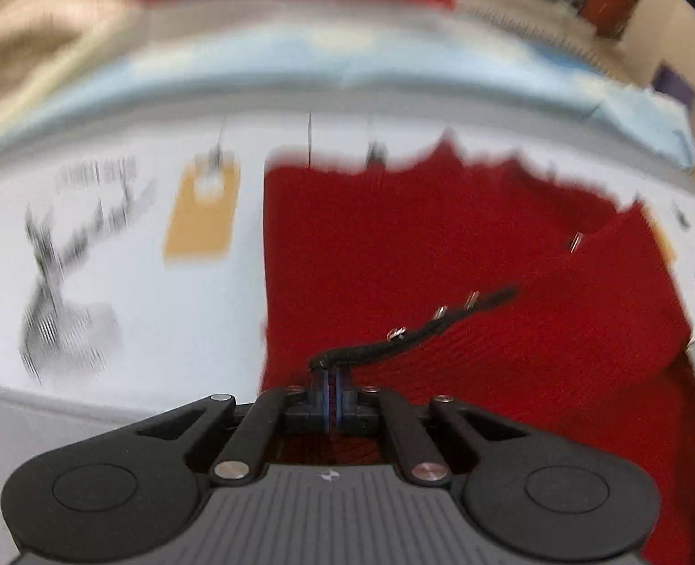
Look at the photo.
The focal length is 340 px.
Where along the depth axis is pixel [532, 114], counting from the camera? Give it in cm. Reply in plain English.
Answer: Measured from the camera, pixel [532, 114] is 44.5 centimeters away.
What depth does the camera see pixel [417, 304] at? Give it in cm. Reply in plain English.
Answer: The camera is separated from pixel [417, 304] by 23.6 centimeters.
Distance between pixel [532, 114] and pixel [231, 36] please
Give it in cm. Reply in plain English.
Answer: From pixel [532, 114] to pixel [231, 36] it is 51.4 centimeters.
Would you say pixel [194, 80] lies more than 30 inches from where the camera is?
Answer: No.
